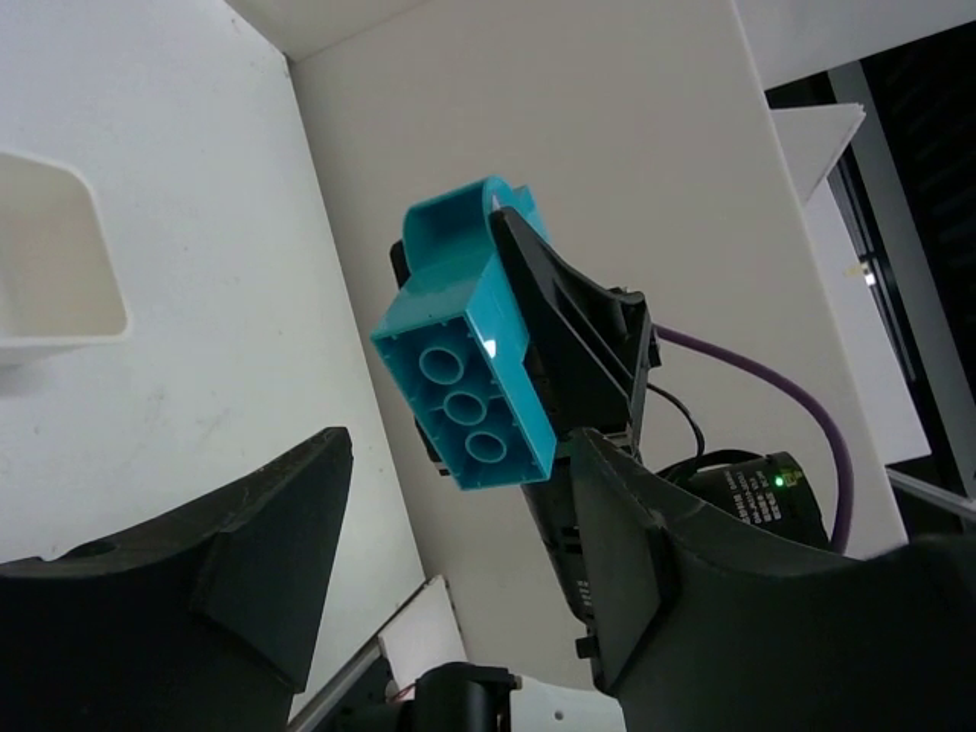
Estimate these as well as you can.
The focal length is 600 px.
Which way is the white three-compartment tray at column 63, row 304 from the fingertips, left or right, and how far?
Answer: Left 22.8 cm
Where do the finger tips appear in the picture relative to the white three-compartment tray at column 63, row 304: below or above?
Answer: Below
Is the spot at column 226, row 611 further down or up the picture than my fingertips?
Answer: Down
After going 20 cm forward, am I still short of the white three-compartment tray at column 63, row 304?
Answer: No
